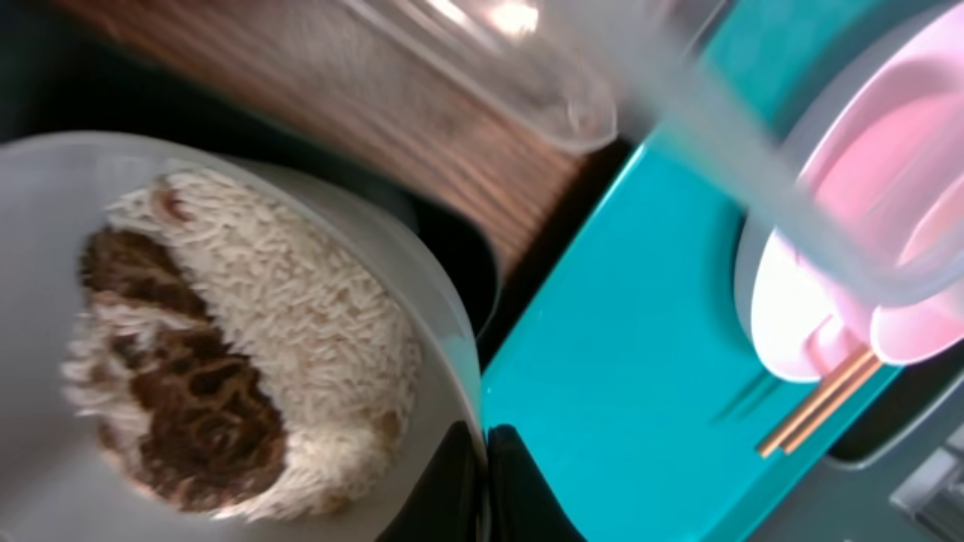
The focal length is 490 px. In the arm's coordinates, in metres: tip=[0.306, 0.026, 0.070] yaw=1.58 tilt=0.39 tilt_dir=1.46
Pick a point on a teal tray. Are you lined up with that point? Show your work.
Teal tray: at (634, 390)
Going straight down, the gripper lands at: (389, 267)
Offset right in the image ≈ 0.114 m
Offset up in the image ≈ -0.091 m
Image right, in the arm's axes = (cos(yaw), sin(yaw)) = (cos(1.58), sin(1.58)) = (-0.009, 1.000)
Image up, in the arm's axes = (-sin(yaw), cos(yaw)) = (-1.000, -0.009)
Move = offset right · image right + offset up · image up = 0.114 · (-0.009, 1.000) + (-0.091) · (-1.000, -0.009) = (0.090, 0.115) m
Goal = tip + move = (0.306, 0.026) + (0.090, 0.115) = (0.396, 0.141) m
Length of the move = √(0.090² + 0.115²) = 0.146 m
Lined up (within 0.02 m)? 0.146 ≥ 0.02, so no
